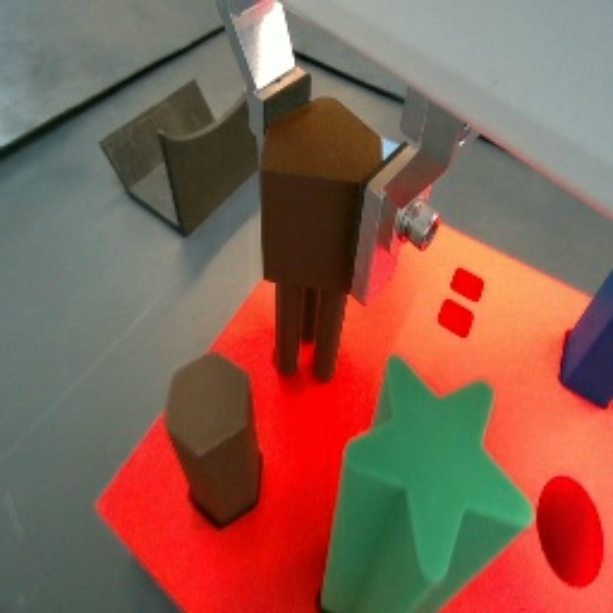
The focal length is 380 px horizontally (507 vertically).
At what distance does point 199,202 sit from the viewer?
1.088ft

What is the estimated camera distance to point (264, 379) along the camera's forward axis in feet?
0.658

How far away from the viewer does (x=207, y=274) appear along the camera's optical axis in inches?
12.23

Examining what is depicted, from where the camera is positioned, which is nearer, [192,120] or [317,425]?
[317,425]

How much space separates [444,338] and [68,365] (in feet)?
0.830

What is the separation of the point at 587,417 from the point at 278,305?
0.164 m

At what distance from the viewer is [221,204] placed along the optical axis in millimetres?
357

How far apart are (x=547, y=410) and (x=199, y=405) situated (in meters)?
0.173

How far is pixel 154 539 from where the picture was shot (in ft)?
0.525

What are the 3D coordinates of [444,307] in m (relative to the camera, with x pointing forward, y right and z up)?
(0.232, 0.090, 0.001)

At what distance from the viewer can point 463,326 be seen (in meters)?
0.229

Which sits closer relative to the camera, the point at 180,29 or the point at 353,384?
the point at 353,384

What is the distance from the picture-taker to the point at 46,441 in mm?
235

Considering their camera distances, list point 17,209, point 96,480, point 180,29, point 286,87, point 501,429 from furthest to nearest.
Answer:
point 180,29 > point 17,209 > point 96,480 > point 501,429 > point 286,87

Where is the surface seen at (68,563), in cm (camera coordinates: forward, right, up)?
(20.1, -12.5, -10.3)

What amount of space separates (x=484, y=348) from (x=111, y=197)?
0.339 meters

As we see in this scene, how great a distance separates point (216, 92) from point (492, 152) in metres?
0.330

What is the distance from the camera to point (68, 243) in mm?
329

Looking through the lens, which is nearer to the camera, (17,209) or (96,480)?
(96,480)

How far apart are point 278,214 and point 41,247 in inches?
11.74

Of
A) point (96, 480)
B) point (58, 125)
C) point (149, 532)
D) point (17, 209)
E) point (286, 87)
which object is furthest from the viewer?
point (58, 125)

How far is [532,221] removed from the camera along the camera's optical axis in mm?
346

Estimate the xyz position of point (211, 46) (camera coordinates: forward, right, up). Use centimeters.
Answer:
(54.3, -12.7, 28.8)
